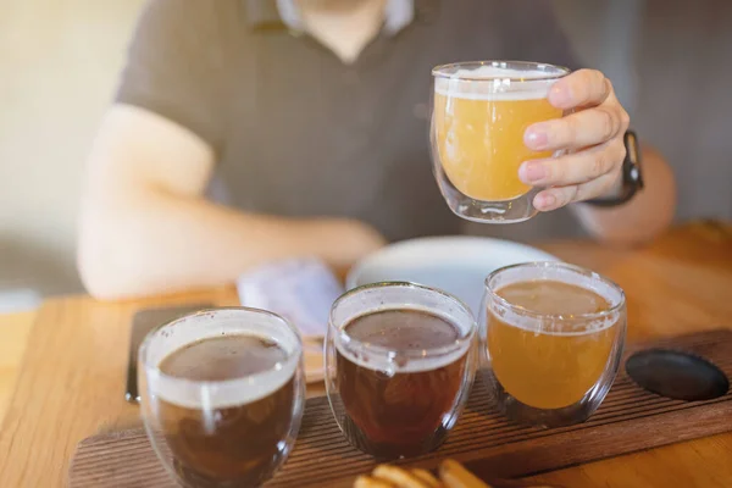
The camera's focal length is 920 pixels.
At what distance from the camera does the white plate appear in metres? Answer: around 0.865 metres
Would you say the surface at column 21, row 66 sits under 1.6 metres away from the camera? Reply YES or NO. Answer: YES
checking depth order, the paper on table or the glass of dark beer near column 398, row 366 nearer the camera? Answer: the glass of dark beer
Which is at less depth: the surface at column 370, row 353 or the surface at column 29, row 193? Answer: the surface at column 370, row 353
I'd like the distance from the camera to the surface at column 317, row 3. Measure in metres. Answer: around 1.121 metres
